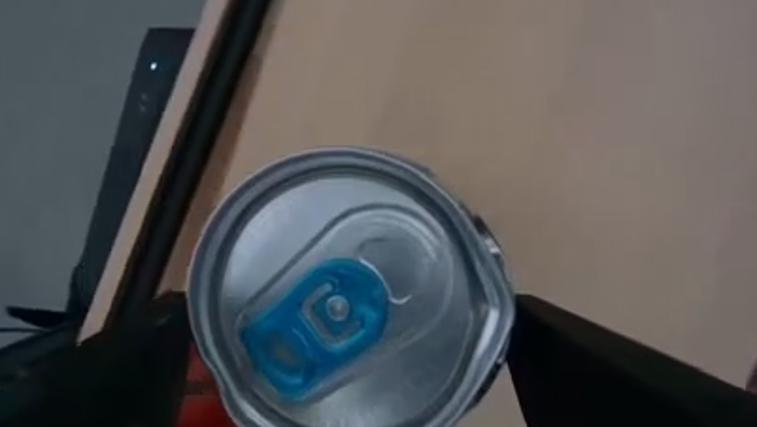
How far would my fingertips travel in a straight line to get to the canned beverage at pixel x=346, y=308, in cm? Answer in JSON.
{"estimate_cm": 0.9}

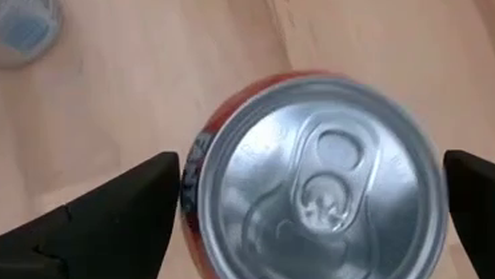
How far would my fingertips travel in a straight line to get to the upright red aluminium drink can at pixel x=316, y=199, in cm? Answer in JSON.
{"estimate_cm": 2.0}

